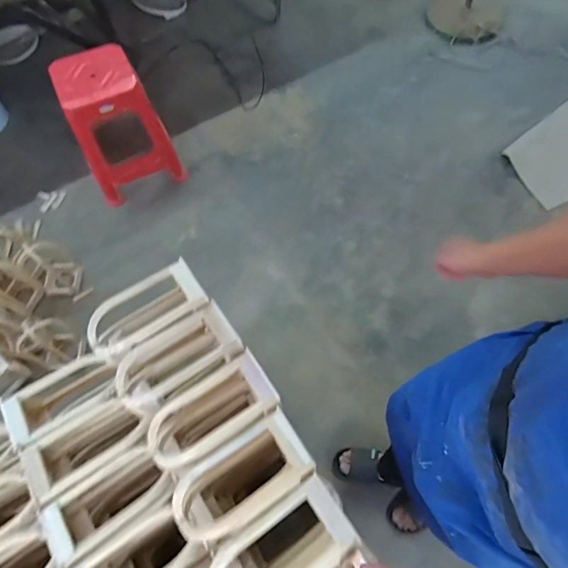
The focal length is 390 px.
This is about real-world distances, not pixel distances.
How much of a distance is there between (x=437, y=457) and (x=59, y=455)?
0.81 meters

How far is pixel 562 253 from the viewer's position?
0.49m

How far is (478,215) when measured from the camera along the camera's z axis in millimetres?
1746

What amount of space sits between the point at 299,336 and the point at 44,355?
922 mm

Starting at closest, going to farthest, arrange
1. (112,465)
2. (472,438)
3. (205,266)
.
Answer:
1. (472,438)
2. (112,465)
3. (205,266)

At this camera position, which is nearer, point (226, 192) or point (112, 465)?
point (112, 465)

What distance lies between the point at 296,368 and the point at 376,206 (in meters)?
0.83

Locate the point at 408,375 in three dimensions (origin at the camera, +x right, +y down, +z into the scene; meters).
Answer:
(0.451, 0.330, 1.427)

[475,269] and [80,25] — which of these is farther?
[80,25]

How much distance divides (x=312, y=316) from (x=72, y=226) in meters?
1.16

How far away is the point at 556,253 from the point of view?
0.50 metres

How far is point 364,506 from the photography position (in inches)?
47.24

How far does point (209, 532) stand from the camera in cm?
67.9

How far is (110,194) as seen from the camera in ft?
5.67

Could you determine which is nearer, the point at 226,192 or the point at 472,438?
the point at 472,438

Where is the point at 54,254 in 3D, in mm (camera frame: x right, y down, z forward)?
(-884, -113, 1519)

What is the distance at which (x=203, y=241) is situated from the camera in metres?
1.70

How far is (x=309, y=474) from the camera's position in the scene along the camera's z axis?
693 millimetres

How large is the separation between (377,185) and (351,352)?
77.9cm

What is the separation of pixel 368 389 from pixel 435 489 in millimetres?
742

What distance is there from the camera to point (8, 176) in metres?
1.95

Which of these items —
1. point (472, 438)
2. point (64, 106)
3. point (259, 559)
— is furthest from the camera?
point (64, 106)

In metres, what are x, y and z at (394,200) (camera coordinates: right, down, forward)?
(0.497, -0.379, 1.776)
